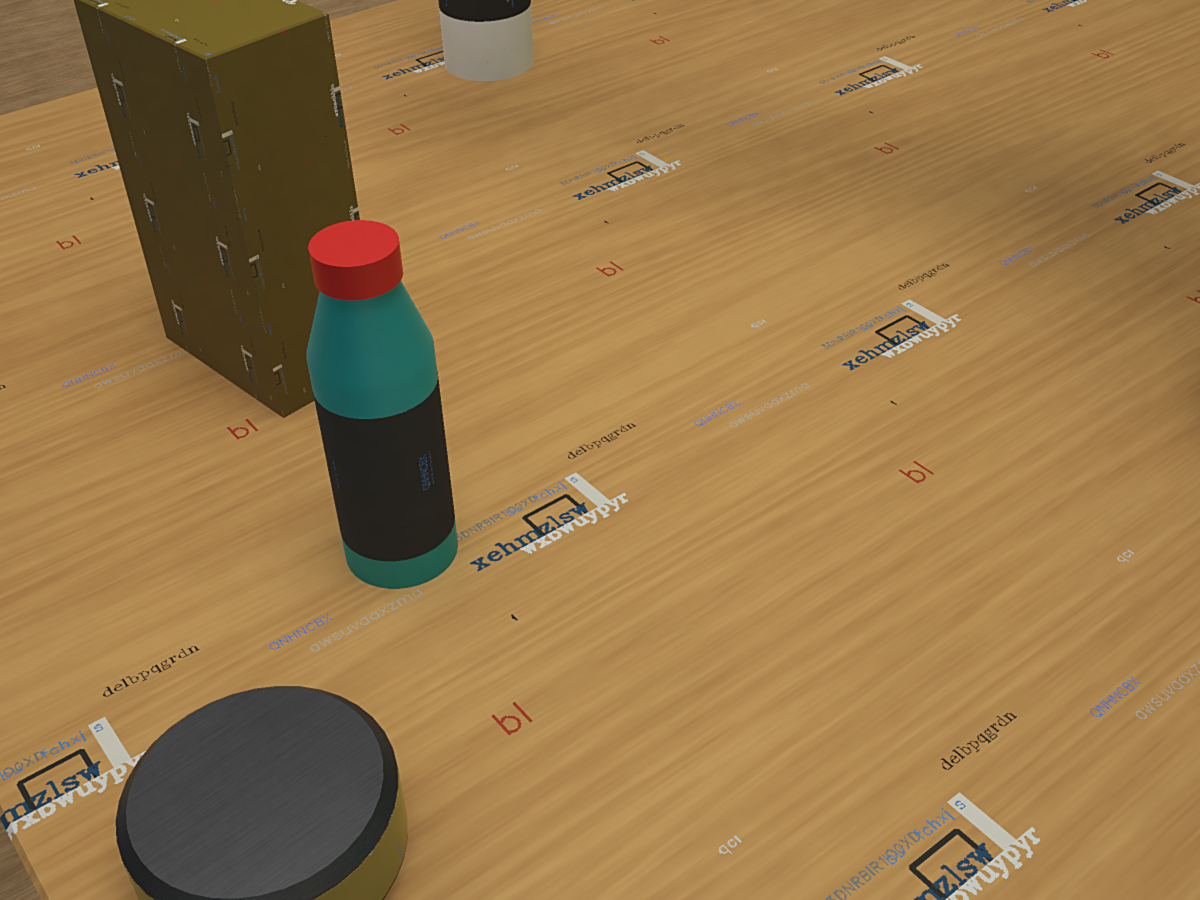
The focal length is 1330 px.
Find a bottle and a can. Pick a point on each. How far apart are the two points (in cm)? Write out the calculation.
Bottle: pixel (379, 409), depth ≈ 46.1 cm
Can: pixel (265, 803), depth ≈ 40.0 cm
Gap across the image ≈ 12.3 cm
Depth gap = 46.1 - 40.0 = 6.1 cm
Distance = √(gap across the image² + depth gap²) = √(12.3² + 6.1²) = 13.7 cm
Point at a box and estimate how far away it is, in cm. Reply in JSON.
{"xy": [228, 171], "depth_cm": 52.2}
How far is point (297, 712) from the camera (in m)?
0.427
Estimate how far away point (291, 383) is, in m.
0.594
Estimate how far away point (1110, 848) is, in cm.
42.3
